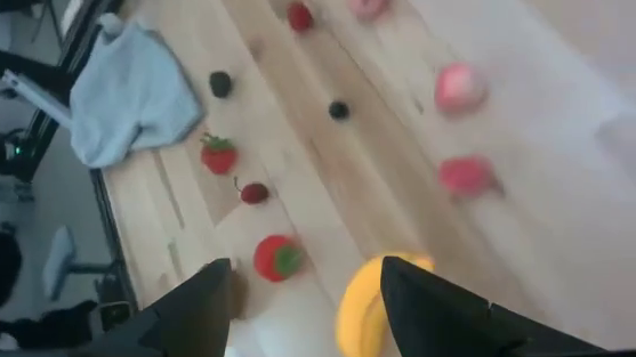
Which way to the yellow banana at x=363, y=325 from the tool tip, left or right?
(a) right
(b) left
a
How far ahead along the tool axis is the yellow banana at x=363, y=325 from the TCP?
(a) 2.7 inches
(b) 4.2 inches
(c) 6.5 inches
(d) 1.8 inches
b
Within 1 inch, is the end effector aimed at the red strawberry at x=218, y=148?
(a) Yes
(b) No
b
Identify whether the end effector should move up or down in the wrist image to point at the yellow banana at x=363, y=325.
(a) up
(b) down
b
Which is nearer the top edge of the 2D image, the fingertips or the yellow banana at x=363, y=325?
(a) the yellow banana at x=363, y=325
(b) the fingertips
b
